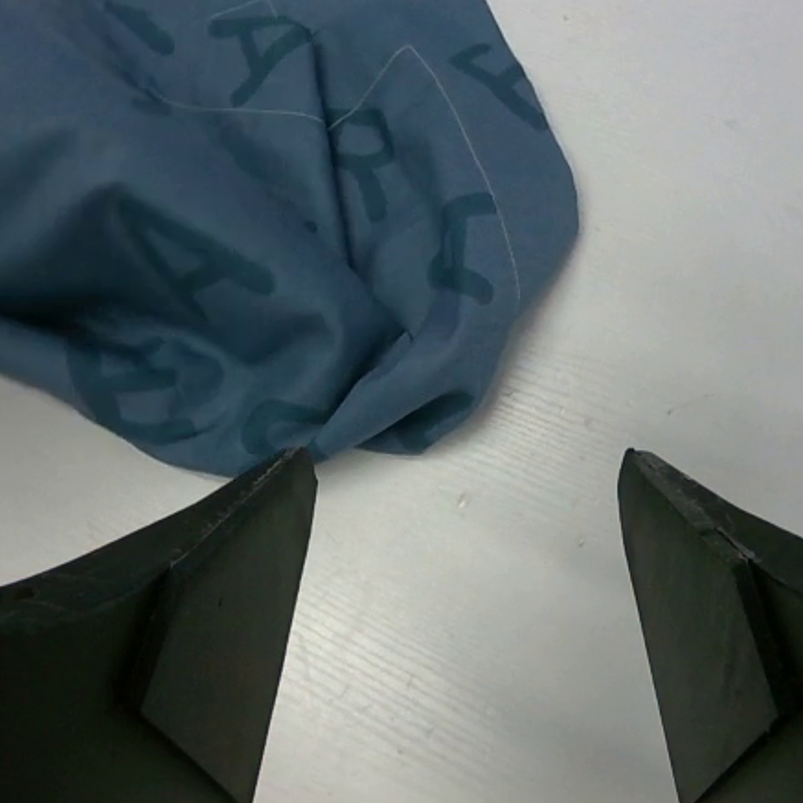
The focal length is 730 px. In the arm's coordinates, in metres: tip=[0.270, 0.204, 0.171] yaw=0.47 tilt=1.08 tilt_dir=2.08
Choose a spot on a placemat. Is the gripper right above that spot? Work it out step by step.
Placemat: at (230, 256)
Where the gripper would land: (501, 496)
Offset right in the picture ~ -0.097 m
Offset up in the picture ~ 0.086 m
Picture right, in the arm's axes = (cos(yaw), sin(yaw)) = (cos(0.47), sin(0.47)) = (0.892, 0.453)
Picture up, in the arm's axes = (-sin(yaw), cos(yaw)) = (-0.453, 0.892)
Move = offset right * picture right + offset up * picture up = -0.097 * (0.892, 0.453) + 0.086 * (-0.453, 0.892) = (-0.125, 0.033) m
Target = tip + move = (0.270, 0.204) + (-0.125, 0.033) = (0.145, 0.237) m
Distance to move = sqrt((-0.125)**2 + 0.033**2) = 0.129 m
Lined up (within 0.02 m)? 0.129 >= 0.02, so no
